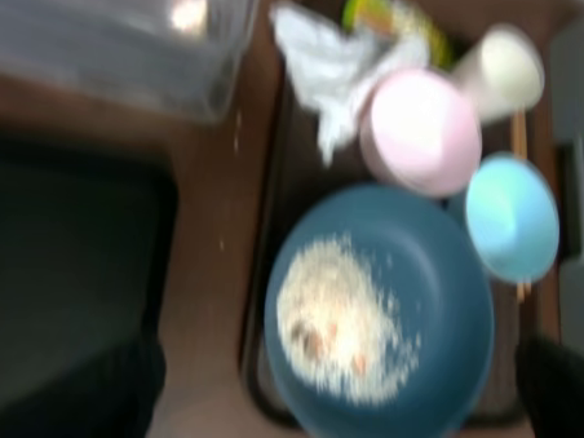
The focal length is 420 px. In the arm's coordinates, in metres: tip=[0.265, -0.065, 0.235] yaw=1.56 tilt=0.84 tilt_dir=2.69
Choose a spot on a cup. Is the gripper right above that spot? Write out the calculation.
Cup: at (498, 75)
Going straight down, the gripper lands at: (191, 335)
Offset right in the image ≈ 0.255 m
Offset up in the image ≈ 0.248 m
Image right, in the arm's axes = (cos(yaw), sin(yaw)) = (cos(1.56), sin(1.56)) = (0.011, 1.000)
Image up, in the arm's axes = (-sin(yaw), cos(yaw)) = (-1.000, 0.011)
Move = offset right × image right + offset up × image up = 0.255 × (0.011, 1.000) + 0.248 × (-1.000, 0.011) = (-0.245, 0.258) m
Goal = tip + move = (0.265, -0.065) + (-0.245, 0.258) = (0.020, 0.193) m
Length of the move = √((-0.245)² + 0.258²) = 0.356 m
Lined up (within 0.02 m)? 0.356 ≥ 0.02, so no
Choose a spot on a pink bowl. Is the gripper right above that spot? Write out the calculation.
Pink bowl: at (420, 140)
Going straight down, the gripper lands at: (191, 335)
Offset right in the image ≈ 0.204 m
Offset up in the image ≈ 0.193 m
Image right, in the arm's axes = (cos(yaw), sin(yaw)) = (cos(1.56), sin(1.56)) = (0.011, 1.000)
Image up, in the arm's axes = (-sin(yaw), cos(yaw)) = (-1.000, 0.011)
Move = offset right × image right + offset up × image up = 0.204 × (0.011, 1.000) + 0.193 × (-1.000, 0.011) = (-0.191, 0.206) m
Goal = tip + move = (0.265, -0.065) + (-0.191, 0.206) = (0.074, 0.141) m
Length of the move = √((-0.191)² + 0.206²) = 0.281 m
Lined up (within 0.02 m)? 0.281 ≥ 0.02, so no
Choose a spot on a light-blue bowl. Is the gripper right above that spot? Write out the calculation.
Light-blue bowl: at (512, 219)
Going straight down, the gripper lands at: (191, 335)
Offset right in the image ≈ 0.317 m
Offset up in the image ≈ 0.121 m
Image right, in the arm's axes = (cos(yaw), sin(yaw)) = (cos(1.56), sin(1.56)) = (0.011, 1.000)
Image up, in the arm's axes = (-sin(yaw), cos(yaw)) = (-1.000, 0.011)
Move = offset right × image right + offset up × image up = 0.317 × (0.011, 1.000) + 0.121 × (-1.000, 0.011) = (-0.118, 0.318) m
Goal = tip + move = (0.265, -0.065) + (-0.118, 0.318) = (0.147, 0.253) m
Length of the move = √((-0.118)² + 0.318²) = 0.339 m
Lined up (within 0.02 m)? 0.339 ≥ 0.02, so no
